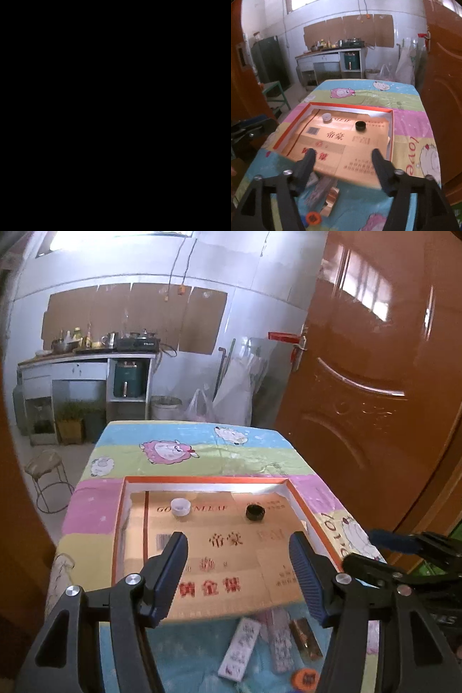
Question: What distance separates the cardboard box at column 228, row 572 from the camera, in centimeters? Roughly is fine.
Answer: 25

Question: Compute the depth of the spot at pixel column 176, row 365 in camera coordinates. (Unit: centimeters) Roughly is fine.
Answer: 184

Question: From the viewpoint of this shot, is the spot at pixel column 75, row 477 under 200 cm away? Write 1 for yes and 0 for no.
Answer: 1

